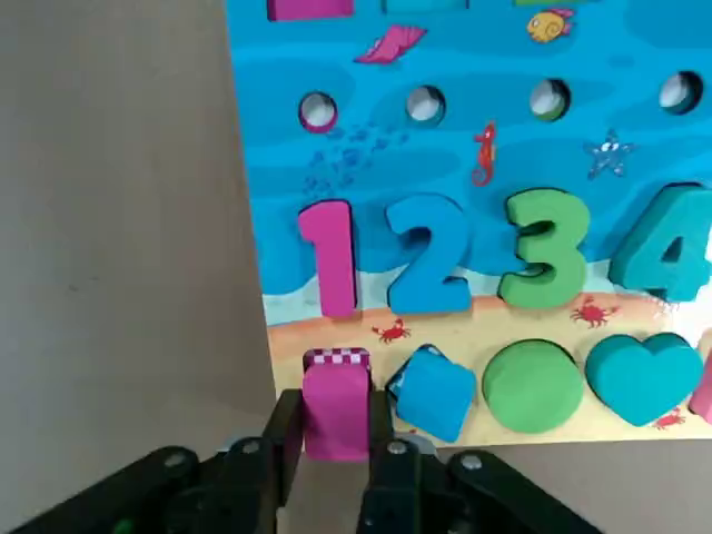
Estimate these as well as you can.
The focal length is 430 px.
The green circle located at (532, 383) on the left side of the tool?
nope
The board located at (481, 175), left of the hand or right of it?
right
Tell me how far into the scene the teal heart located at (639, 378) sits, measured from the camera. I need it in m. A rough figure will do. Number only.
0.15
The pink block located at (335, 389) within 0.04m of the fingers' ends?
yep
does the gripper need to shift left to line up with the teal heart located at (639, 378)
nope
